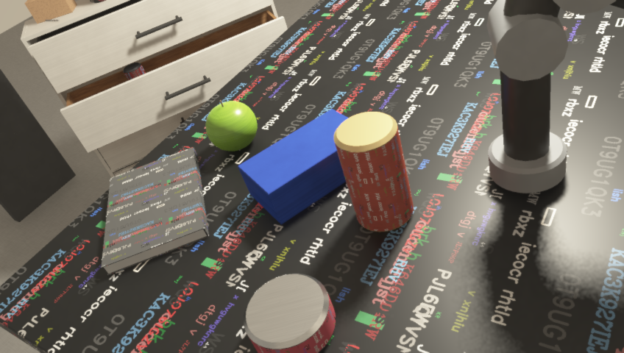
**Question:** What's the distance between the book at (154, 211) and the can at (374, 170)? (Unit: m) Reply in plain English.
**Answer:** Straight-line distance, the book at (154, 211) to the can at (374, 170): 0.330 m.

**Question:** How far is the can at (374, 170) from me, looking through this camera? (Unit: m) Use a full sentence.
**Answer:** From the viewpoint of this photo, the can at (374, 170) is 0.524 m away.

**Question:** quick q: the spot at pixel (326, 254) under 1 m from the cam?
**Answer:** yes

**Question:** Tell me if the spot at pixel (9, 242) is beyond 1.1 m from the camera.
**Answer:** yes

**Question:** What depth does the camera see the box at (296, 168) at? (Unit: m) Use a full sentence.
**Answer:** The box at (296, 168) sits 0.628 m from the camera.

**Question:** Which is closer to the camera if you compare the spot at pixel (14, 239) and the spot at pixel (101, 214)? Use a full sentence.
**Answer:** Checking the spot at pixel (14, 239) against the spot at pixel (101, 214), the one with less depth is the spot at pixel (101, 214).

